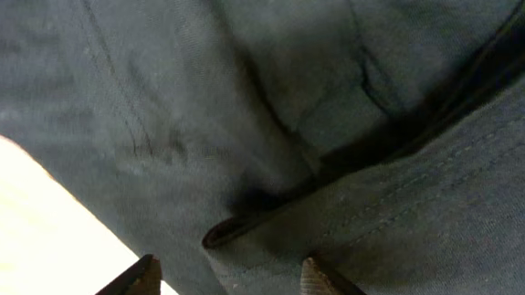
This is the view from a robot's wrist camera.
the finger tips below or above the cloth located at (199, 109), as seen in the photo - Below.
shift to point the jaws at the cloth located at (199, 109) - Left: 1 cm and up: 4 cm.
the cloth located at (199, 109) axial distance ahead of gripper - 5 cm.
